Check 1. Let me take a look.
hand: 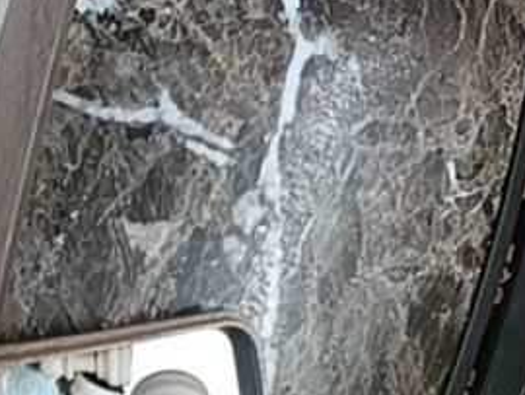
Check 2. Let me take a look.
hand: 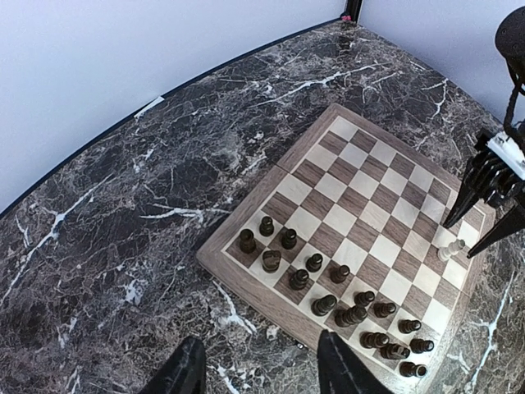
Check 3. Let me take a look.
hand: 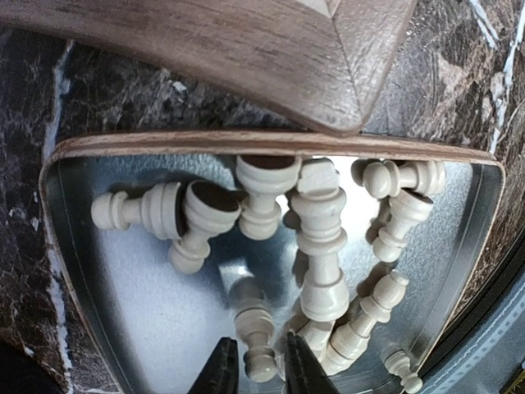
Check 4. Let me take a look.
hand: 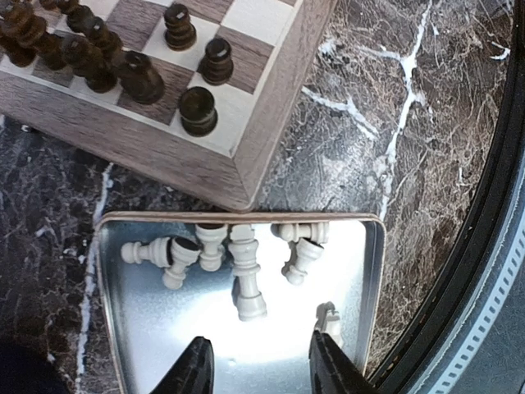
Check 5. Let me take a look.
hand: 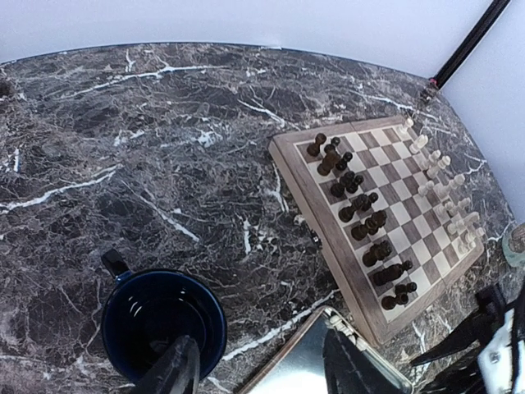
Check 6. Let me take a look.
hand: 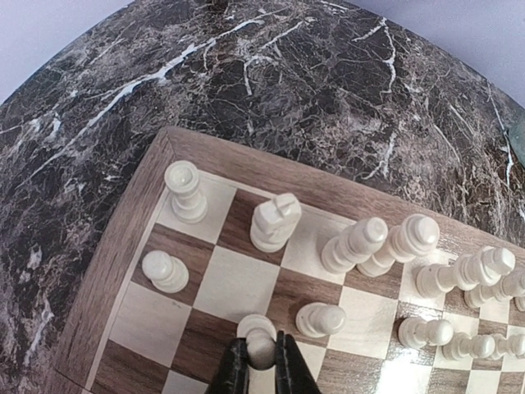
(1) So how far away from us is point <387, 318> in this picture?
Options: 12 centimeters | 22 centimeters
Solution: 12 centimeters
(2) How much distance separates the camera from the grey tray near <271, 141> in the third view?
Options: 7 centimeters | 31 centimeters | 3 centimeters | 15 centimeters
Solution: 7 centimeters
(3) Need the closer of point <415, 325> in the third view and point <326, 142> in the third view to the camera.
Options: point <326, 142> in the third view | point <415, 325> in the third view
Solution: point <326, 142> in the third view
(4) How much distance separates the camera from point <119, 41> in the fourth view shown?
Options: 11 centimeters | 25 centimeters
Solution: 11 centimeters
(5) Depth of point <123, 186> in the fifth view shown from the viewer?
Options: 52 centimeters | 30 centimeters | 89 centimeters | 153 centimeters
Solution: 30 centimeters
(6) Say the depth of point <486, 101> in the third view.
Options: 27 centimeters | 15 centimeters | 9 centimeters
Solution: 9 centimeters
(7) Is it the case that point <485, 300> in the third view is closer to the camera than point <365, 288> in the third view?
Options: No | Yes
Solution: No
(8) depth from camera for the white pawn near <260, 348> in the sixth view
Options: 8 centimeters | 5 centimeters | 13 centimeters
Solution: 8 centimeters
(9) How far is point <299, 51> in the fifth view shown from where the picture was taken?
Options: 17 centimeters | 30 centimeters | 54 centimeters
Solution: 54 centimeters
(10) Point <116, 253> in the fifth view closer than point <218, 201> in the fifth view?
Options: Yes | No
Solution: Yes
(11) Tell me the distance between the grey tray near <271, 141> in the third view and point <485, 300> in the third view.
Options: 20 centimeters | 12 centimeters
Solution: 20 centimeters
